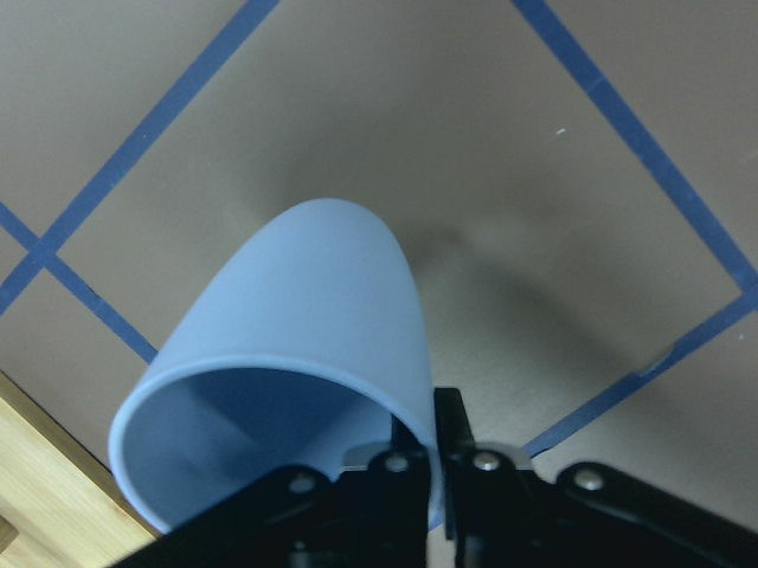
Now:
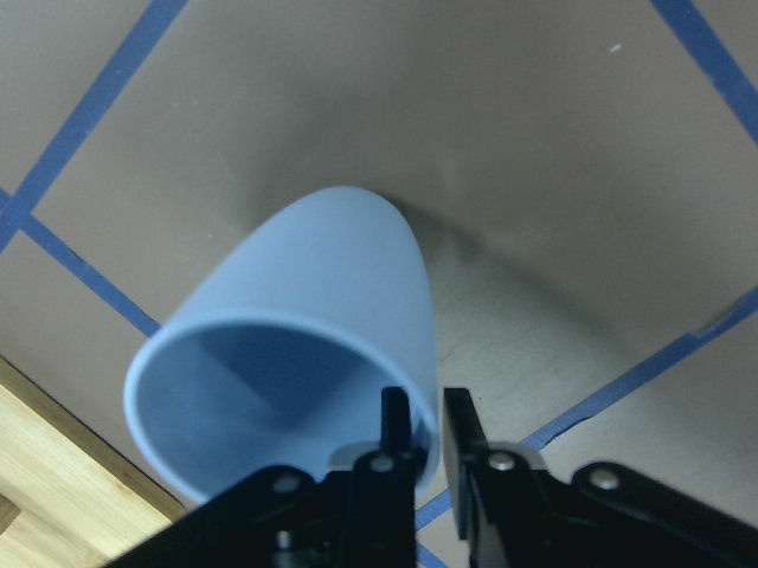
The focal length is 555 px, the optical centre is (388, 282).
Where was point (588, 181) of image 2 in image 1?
[541, 239]
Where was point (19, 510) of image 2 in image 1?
[17, 532]
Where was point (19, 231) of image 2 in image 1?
[43, 269]
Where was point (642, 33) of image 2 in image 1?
[583, 120]
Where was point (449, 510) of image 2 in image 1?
hidden
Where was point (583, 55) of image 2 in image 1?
[535, 135]
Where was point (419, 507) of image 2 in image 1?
hidden
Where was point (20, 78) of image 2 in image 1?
[58, 139]
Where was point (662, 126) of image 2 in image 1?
[602, 194]
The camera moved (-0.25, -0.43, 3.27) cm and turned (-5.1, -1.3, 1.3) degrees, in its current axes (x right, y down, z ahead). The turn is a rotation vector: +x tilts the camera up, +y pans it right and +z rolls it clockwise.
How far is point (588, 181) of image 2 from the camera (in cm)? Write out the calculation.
Match in image 1: (541, 239)
Lens distortion: small
Without the rotation = (541, 239) rotated by (5.1, 1.3, -1.3) degrees = (555, 185)
Disparity in x = 555 - 588 = -33 px
Pixels from centre = 555 - 388 = 167 px
Depth = (focal length * move right - pixels from centre * move ahead) / disparity = (555 * (-0.25) - 167 * 3.27) / (-33) = (-138.75 - 546.09) / (-33) = -684.84 / (-33) = 20.8 cm
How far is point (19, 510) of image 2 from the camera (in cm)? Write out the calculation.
Match in image 1: (17, 532)
Lens distortion: small
Without the rotation = (17, 532) rotated by (5.1, 1.3, -1.3) degrees = (52, 479)
Disparity in x = 52 - 19 = 33 px
Pixels from centre = 52 - 388 = -336 px
Depth = (focal length * move right - pixels from centre * move ahead) / disparity = (555 * (-0.25) - (-336) * 3.27) / 33 = (-138.75 - (-1098.72)) / 33 = 959.97 / 33 = 29.1 cm
